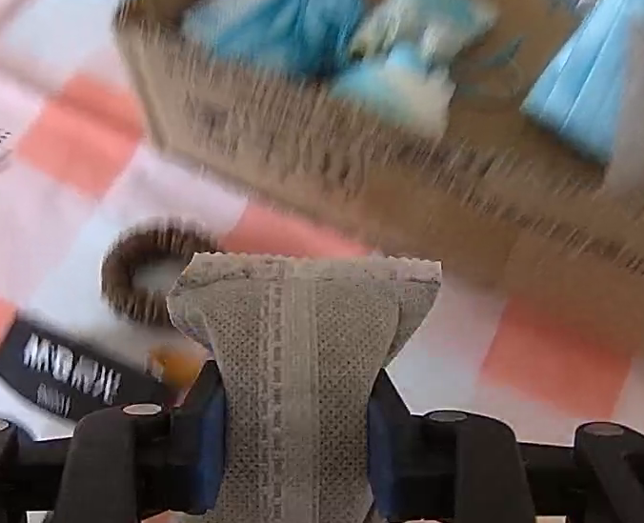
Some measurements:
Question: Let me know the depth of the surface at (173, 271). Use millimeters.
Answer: The camera is 273 mm from the surface at (173, 271).

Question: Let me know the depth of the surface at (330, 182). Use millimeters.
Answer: The surface at (330, 182) sits about 251 mm away.

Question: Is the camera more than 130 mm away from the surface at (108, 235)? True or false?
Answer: true

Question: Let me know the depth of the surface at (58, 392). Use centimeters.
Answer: Roughly 23.0 cm from the viewpoint.

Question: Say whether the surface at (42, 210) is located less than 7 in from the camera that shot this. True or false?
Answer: false

